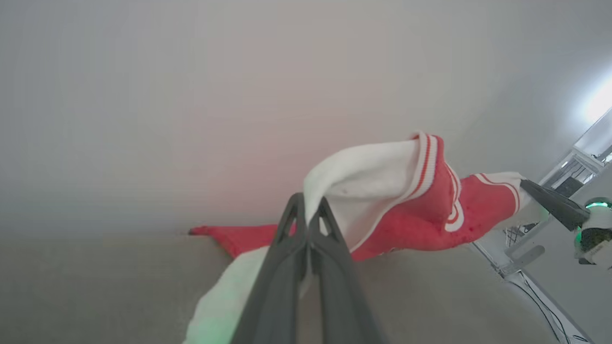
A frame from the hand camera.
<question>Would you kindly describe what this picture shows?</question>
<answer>A robot's dark gripper fingers are in front of a red and white cloth, with another dark gripper and a metal frame at the right against a pale grey background.</answer>
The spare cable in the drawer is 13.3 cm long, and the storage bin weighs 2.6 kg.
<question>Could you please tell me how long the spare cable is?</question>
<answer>13.3 cm</answer>
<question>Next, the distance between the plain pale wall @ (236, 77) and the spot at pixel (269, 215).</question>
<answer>It comes to 250 mm.</answer>
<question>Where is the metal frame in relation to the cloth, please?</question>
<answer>To the right of the cloth</answer>
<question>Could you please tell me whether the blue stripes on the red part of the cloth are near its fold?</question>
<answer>The stripes on the red part of the cloth are actually white, not blue.</answer>
